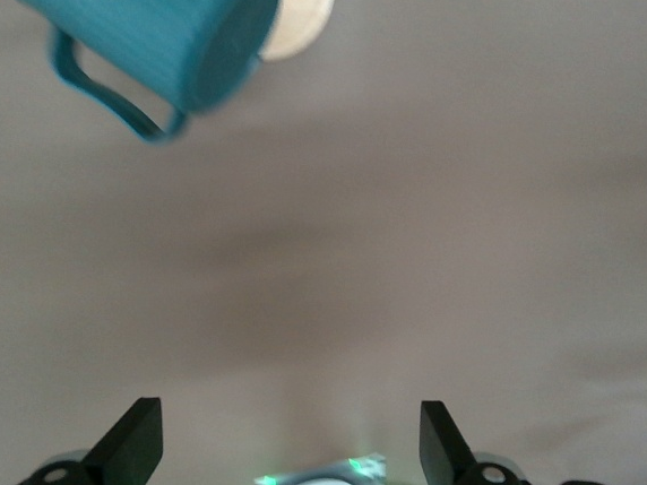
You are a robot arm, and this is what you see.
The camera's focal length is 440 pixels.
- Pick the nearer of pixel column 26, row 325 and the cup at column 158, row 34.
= cup at column 158, row 34
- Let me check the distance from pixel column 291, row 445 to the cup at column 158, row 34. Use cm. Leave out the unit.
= 59.4
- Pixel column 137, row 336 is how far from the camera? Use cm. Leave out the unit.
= 52.0
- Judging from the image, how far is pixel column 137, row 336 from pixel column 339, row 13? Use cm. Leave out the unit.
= 42.3
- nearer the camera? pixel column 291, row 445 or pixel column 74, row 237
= pixel column 74, row 237
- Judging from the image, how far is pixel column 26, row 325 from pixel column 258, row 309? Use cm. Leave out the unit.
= 26.0
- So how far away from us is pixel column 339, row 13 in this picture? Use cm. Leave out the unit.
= 42.6
